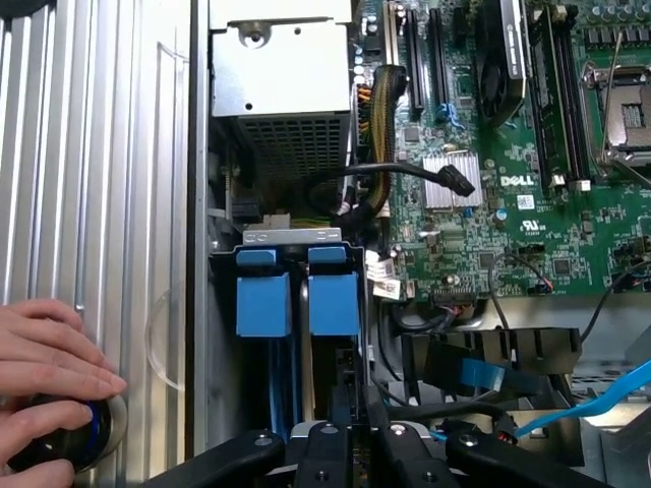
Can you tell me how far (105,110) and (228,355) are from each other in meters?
0.292

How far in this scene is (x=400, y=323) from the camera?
301 mm

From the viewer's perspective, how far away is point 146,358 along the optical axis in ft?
1.095

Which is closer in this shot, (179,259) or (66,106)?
(179,259)

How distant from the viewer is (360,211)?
0.826ft

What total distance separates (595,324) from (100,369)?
0.392 meters

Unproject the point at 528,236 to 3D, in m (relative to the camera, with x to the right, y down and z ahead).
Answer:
(0.163, -0.010, 0.318)

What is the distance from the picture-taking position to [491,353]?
0.233 meters

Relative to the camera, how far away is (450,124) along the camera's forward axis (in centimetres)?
33.2

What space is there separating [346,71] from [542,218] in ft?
0.730

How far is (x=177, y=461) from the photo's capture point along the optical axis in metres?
0.320

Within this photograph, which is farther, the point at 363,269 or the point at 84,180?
the point at 84,180

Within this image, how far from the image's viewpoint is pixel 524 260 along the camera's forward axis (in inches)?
12.25

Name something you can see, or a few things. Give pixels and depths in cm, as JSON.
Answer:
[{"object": "round black knob", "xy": [61, 432], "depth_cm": 27.3}, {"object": "grey power-supply box", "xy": [286, 71], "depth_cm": 18.3}, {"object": "disk", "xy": [335, 303], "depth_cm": 17.6}]

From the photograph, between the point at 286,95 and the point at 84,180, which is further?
the point at 84,180

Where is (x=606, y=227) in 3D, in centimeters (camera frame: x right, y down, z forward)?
(22.7, -1.7, 31.8)

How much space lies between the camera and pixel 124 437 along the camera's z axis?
1.063 feet

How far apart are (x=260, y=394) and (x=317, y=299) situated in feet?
0.231
